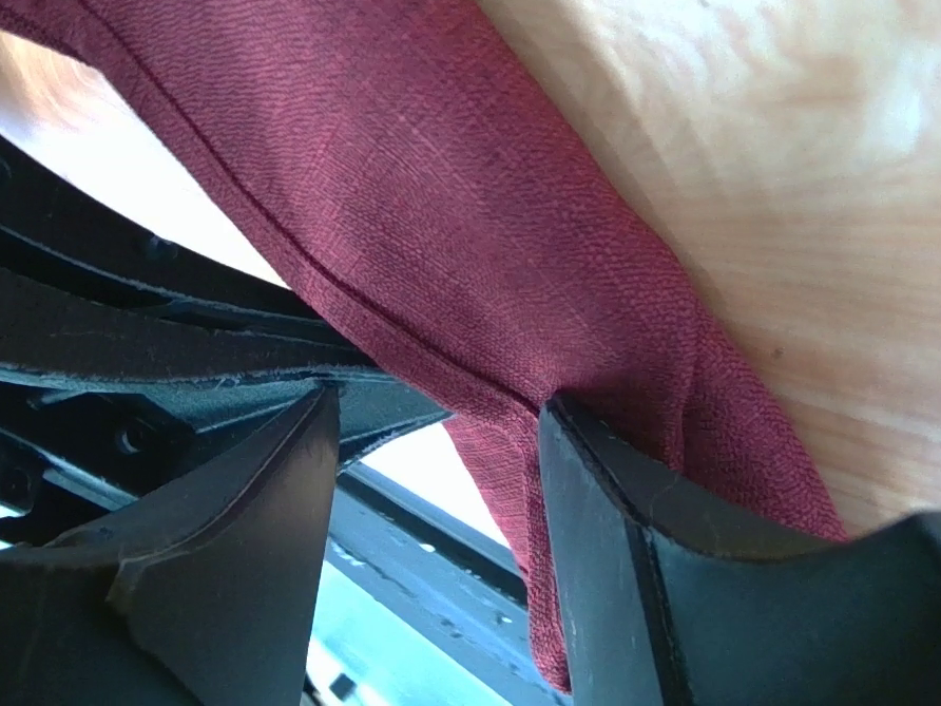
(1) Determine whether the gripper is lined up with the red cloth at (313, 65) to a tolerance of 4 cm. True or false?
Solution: False
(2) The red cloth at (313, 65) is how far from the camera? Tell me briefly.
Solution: The red cloth at (313, 65) sits about 11.8 cm away.
